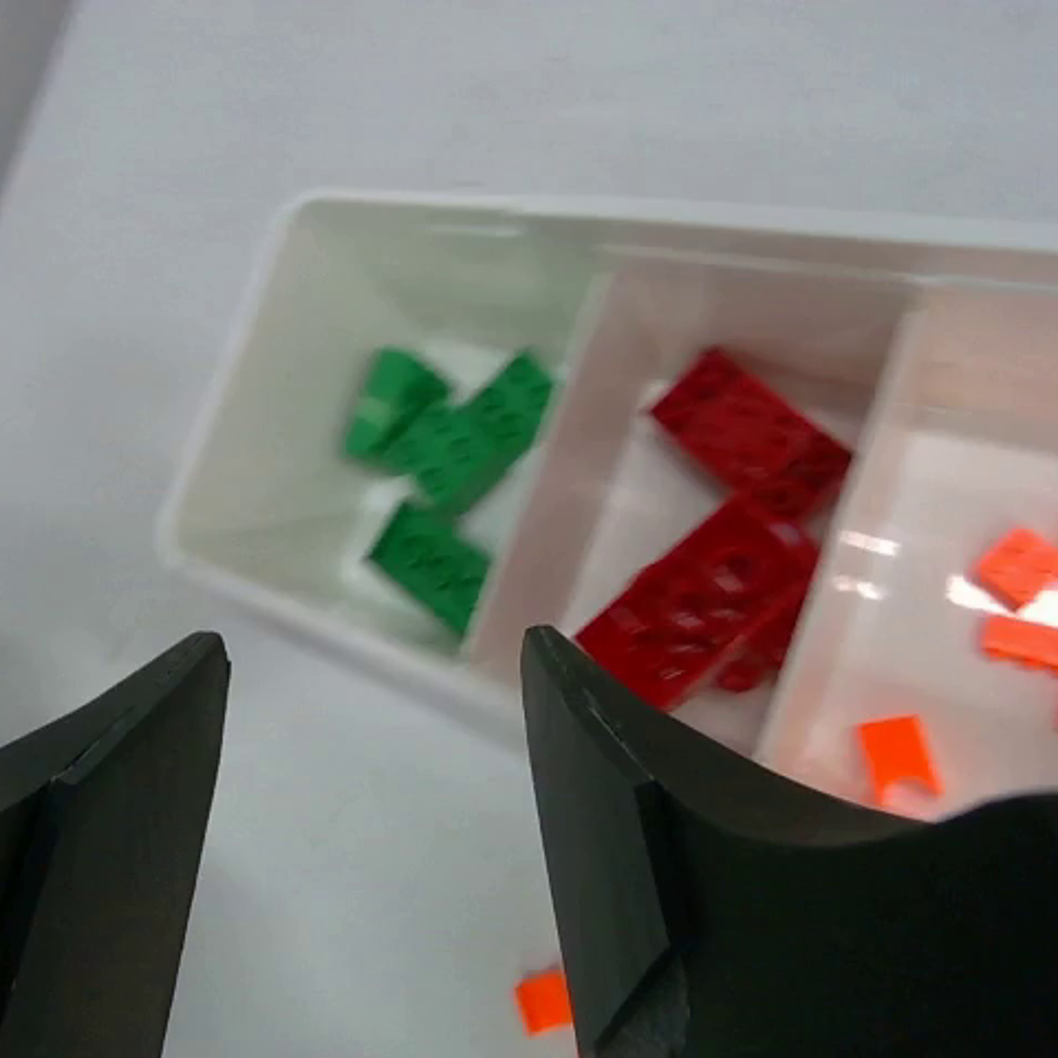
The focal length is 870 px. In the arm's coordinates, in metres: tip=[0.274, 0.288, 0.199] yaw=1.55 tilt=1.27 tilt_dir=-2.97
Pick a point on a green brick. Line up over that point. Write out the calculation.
Green brick: pixel (422, 552)
Where the gripper would land: (670, 739)
Error right in the picture ≈ -0.084 m
Error up in the picture ≈ 0.076 m
Picture right, in the arm's axes = (cos(yaw), sin(yaw)) = (cos(1.55), sin(1.55)) = (0.021, 1.000)
Picture up, in the arm's axes = (-sin(yaw), cos(yaw)) = (-1.000, 0.021)
Move = error right × picture right + error up × picture up = -0.084 × (0.021, 1.000) + 0.076 × (-1.000, 0.021) = (-0.078, -0.082) m
Target = tip + move = (0.274, 0.288) + (-0.078, -0.082) = (0.196, 0.206) m
Length of the move = √((-0.078)² + (-0.082)²) = 0.113 m
Lined up to begin with (within 0.02 m)? 0.113 ≥ 0.02, so no
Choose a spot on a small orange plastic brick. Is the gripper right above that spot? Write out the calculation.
Small orange plastic brick: pixel (895, 750)
Where the gripper would land: (670, 739)
Error right in the picture ≈ 0.066 m
Error up in the picture ≈ -0.009 m
Picture right, in the arm's axes = (cos(yaw), sin(yaw)) = (cos(1.55), sin(1.55)) = (0.021, 1.000)
Picture up, in the arm's axes = (-sin(yaw), cos(yaw)) = (-1.000, 0.021)
Move = error right × picture right + error up × picture up = 0.066 × (0.021, 1.000) + (-0.009) × (-1.000, 0.021) = (0.010, 0.066) m
Target = tip + move = (0.274, 0.288) + (0.010, 0.066) = (0.284, 0.354) m
Length of the move = √(0.010² + 0.066²) = 0.067 m
Lined up (within 0.02 m)? 0.067 ≥ 0.02, so no
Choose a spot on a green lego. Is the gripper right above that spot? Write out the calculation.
Green lego: pixel (402, 386)
Where the gripper would land: (670, 739)
Error right in the picture ≈ -0.076 m
Error up in the picture ≈ 0.135 m
Picture right, in the arm's axes = (cos(yaw), sin(yaw)) = (cos(1.55), sin(1.55)) = (0.021, 1.000)
Picture up, in the arm's axes = (-sin(yaw), cos(yaw)) = (-1.000, 0.021)
Move = error right × picture right + error up × picture up = -0.076 × (0.021, 1.000) + 0.135 × (-1.000, 0.021) = (-0.137, -0.073) m
Target = tip + move = (0.274, 0.288) + (-0.137, -0.073) = (0.137, 0.215) m
Length of the move = √((-0.137)² + (-0.073)²) = 0.155 m
Lined up (within 0.02 m)? 0.155 ≥ 0.02, so no
